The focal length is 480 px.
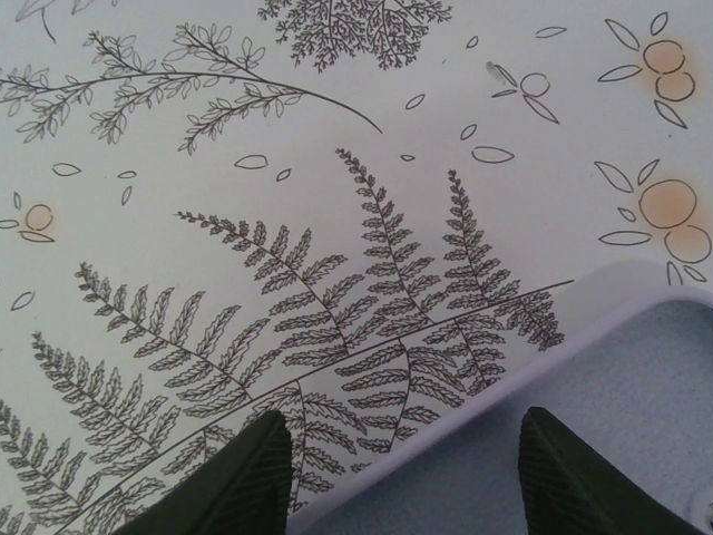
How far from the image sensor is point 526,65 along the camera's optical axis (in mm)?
115

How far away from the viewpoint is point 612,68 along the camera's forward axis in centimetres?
11.0

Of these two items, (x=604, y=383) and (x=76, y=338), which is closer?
(x=604, y=383)

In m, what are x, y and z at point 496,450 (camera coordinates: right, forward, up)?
(0.024, 0.080, -0.032)

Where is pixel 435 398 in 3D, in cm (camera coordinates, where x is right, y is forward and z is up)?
(1.7, 10.3, -2.8)

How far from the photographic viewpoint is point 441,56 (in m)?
0.119

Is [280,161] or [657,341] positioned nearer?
[657,341]

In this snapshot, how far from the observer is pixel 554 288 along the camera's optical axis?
0.337 feet

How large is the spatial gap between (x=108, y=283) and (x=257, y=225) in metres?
0.040

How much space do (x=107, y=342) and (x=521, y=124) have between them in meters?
0.113

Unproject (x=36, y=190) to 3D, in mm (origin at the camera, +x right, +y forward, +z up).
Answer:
(-84, 133, 20)

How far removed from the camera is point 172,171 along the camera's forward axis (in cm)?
12.7

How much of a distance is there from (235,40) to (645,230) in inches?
4.50

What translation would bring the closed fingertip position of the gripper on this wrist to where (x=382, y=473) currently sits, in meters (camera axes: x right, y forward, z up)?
(-0.005, 0.007, -0.009)

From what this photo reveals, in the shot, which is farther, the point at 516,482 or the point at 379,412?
the point at 379,412

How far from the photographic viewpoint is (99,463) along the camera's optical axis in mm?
114

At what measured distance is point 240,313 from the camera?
11.5 cm

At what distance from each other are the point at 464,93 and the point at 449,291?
0.050 metres

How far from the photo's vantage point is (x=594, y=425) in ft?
0.312

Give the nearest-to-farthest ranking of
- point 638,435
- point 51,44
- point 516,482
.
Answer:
point 516,482
point 638,435
point 51,44

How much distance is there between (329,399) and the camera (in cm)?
10.7

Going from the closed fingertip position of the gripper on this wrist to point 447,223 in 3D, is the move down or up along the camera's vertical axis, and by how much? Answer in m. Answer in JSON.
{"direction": "up", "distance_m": 0.045}

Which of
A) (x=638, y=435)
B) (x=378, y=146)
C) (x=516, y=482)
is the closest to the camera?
(x=516, y=482)

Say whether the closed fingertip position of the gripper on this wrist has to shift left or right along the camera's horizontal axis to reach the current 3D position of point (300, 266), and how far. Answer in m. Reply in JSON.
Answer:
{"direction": "left", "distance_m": 0.024}

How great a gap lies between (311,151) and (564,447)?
3.42 inches

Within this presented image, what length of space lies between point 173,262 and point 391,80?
0.071 metres

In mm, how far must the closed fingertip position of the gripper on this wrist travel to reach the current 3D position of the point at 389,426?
10
